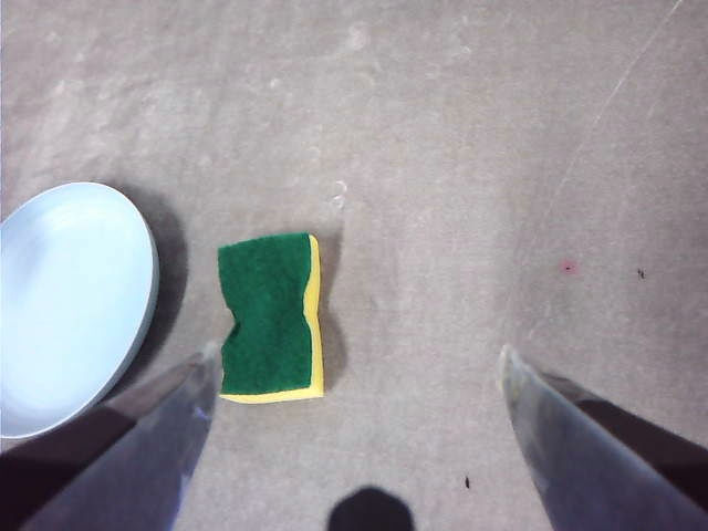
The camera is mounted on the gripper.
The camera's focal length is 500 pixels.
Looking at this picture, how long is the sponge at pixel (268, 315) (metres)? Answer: 0.103 metres
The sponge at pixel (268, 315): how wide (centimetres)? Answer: 5.4 centimetres
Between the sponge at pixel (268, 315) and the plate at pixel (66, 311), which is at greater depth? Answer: the plate
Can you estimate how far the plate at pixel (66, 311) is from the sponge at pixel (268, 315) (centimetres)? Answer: 19.6 centimetres
